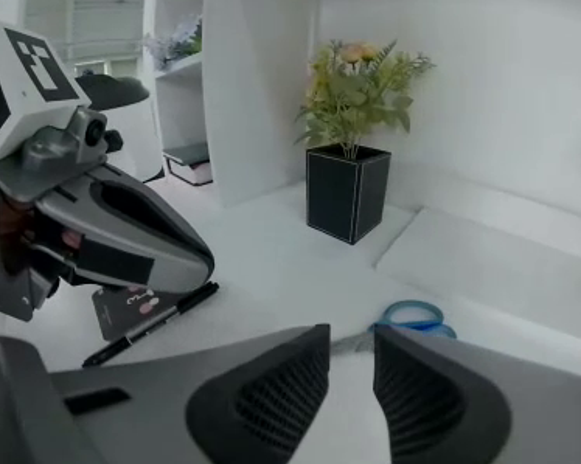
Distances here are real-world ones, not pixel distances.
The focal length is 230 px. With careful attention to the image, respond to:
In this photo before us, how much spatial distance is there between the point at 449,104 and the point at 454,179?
12.7 centimetres

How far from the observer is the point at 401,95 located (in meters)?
0.306

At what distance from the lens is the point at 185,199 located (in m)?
0.469

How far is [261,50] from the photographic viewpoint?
348 millimetres

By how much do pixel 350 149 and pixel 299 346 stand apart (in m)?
0.306

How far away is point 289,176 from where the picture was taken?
0.518m

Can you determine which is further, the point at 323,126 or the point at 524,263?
the point at 323,126

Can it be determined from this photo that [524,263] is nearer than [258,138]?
Yes

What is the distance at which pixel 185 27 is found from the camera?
37.0 centimetres

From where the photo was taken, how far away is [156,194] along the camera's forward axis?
177mm

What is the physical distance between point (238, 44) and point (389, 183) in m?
0.360

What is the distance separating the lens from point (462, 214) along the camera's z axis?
1.086 ft

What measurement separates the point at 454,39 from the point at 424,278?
371 millimetres

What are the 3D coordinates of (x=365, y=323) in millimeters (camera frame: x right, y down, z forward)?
(67, 88, 206)

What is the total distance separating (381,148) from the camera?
400 mm

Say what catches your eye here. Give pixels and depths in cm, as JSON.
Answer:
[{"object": "black pen", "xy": [151, 325], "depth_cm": 21.1}]

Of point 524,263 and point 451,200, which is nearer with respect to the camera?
point 524,263

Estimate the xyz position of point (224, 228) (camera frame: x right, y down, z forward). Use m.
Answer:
(-0.103, -0.004, 0.372)
